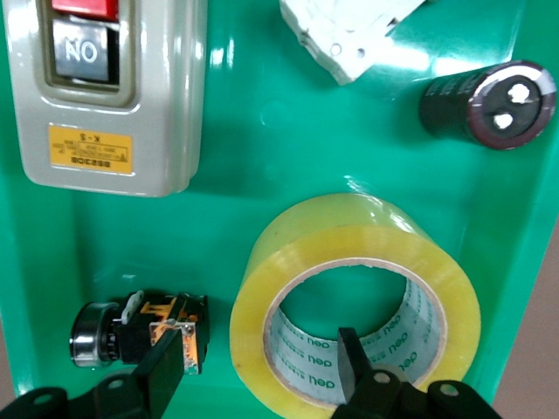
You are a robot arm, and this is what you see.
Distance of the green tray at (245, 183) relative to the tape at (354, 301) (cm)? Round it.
Around 9 centimeters.
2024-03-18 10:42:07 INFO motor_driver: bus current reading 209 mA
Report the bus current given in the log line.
The bus current reading is 209 mA.
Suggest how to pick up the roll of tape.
Grip its ring wall, one finger inside the hole
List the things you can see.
Switch box, tape roll, black cylinder, white plastic part, small electrical component, green tray, gripper
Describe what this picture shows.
A green tray holds a roll of yellowish tape, a grey switch box and several small electrical-looking parts, with black gripper fingers reaching in from the bottom edge.
